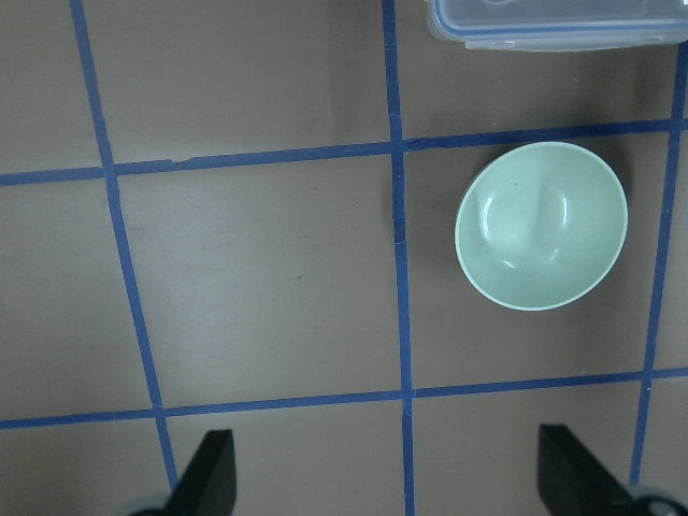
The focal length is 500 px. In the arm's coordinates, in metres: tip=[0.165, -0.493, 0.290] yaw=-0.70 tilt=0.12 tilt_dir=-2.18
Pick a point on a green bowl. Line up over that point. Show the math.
Green bowl: at (543, 215)
Spot straight below the gripper: (356, 247)
Offset right in the image ≈ 0.163 m
Offset up in the image ≈ 0.026 m
Image right, in the arm's axes = (cos(yaw), sin(yaw)) = (cos(-0.70), sin(-0.70)) = (0.765, -0.644)
Image up, in the arm's axes = (-sin(yaw), cos(yaw)) = (0.644, 0.765)
Move = offset right × image right + offset up × image up = 0.163 × (0.765, -0.644) + 0.026 × (0.644, 0.765) = (0.141, -0.085) m
Target = tip + move = (0.165, -0.493) + (0.141, -0.085) = (0.306, -0.578) m
Distance to move = √(0.141² + (-0.085)²) = 0.165 m
Lined up before the move (within 0.02 m)? 0.165 ≥ 0.02, so no
